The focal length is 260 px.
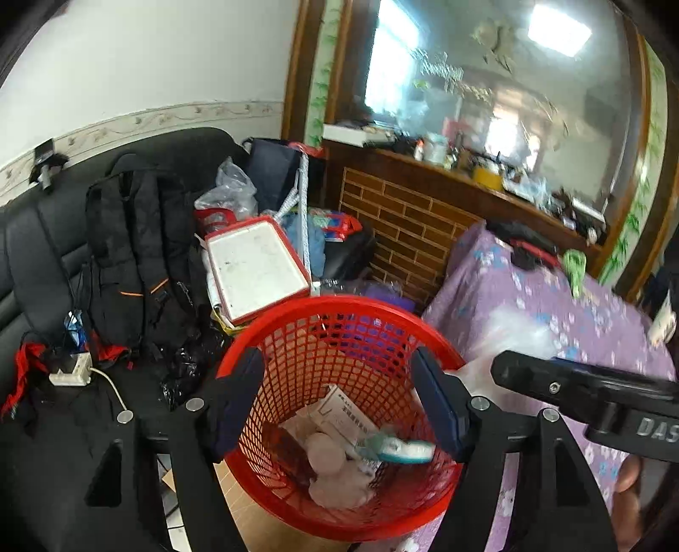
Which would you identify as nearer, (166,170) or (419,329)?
(419,329)

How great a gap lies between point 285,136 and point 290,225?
601 mm

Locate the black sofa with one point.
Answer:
(46,254)

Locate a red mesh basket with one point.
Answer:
(339, 302)

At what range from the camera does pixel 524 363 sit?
9.8cm

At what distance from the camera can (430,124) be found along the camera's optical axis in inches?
34.54

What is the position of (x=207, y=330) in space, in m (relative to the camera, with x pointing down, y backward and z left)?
(0.121, -0.589, 0.327)

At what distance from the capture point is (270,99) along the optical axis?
3.811 ft

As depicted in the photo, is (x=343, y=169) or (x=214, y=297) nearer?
(x=214, y=297)

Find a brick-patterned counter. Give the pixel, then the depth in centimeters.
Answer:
(403,221), 95.2 centimeters

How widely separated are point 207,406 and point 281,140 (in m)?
1.178

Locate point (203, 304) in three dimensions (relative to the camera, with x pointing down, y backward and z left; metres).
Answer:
(0.056, -0.584, 0.331)

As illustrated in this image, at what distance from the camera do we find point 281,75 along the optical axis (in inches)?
43.90

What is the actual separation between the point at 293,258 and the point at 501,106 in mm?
957

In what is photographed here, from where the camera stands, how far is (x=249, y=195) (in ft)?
2.662

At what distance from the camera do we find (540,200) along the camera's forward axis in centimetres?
66.8

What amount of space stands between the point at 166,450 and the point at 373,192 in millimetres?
1031

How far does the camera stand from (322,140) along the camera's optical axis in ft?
3.316

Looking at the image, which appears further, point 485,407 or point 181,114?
point 181,114

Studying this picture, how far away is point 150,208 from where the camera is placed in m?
0.452

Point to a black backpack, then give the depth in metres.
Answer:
[136, 254], 0.476 metres

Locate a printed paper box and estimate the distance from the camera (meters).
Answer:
(346, 407), 0.245 meters

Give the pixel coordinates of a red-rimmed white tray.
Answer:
(254, 265)
